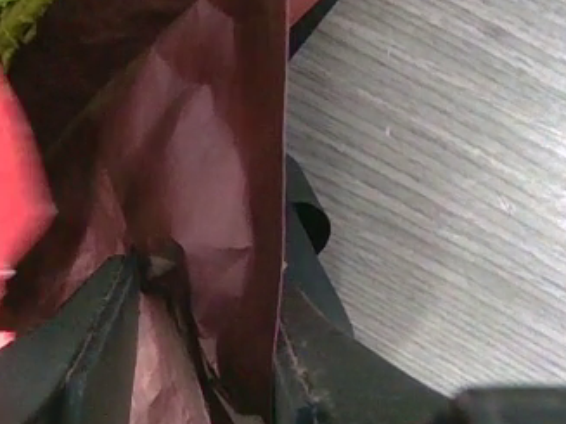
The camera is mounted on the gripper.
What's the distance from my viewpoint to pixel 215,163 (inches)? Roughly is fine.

5 in

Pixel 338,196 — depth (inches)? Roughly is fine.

8 in

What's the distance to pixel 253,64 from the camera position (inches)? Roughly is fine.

5 in

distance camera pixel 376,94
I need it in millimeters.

193 mm

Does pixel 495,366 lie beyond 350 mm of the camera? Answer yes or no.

No

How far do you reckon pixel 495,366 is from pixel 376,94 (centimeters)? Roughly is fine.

9 cm

